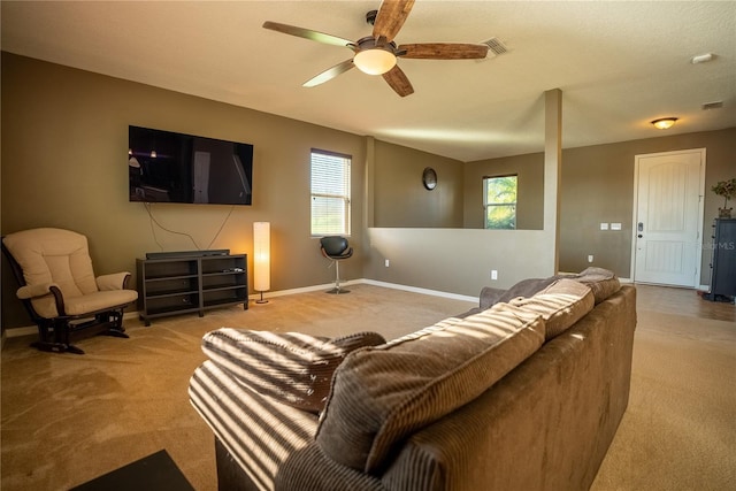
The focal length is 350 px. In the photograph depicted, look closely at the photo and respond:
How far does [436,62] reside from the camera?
3.29 meters

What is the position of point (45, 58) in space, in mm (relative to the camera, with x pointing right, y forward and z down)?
(-3014, 3236, -1752)

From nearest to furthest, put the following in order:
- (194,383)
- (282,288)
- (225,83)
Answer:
(194,383) → (225,83) → (282,288)

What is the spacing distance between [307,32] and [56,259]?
3.01 m

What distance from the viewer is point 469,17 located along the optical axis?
257cm

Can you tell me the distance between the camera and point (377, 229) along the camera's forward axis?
6000 mm

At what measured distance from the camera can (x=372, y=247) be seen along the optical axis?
6074 mm

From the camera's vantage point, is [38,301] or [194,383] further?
[38,301]

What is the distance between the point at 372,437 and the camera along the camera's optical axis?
58 centimetres

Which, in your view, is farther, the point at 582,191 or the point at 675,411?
the point at 582,191

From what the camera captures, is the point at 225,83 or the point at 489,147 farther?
the point at 489,147

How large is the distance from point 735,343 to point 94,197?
6251mm

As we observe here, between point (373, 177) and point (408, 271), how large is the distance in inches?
72.3

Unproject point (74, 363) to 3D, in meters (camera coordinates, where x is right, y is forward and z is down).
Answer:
(-2.20, 2.59, 0.89)

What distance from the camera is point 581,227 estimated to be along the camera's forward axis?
22.0ft

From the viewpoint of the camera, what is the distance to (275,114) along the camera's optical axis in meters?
4.91

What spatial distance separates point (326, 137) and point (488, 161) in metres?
4.29

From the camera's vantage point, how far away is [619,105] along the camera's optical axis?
4363 mm

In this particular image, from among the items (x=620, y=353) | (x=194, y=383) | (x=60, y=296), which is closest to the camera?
(x=194, y=383)

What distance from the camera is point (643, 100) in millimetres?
4188

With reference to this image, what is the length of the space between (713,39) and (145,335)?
217 inches

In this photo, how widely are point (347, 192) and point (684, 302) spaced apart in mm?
5029

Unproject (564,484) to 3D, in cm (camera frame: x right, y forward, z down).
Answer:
(60, 106, 73)
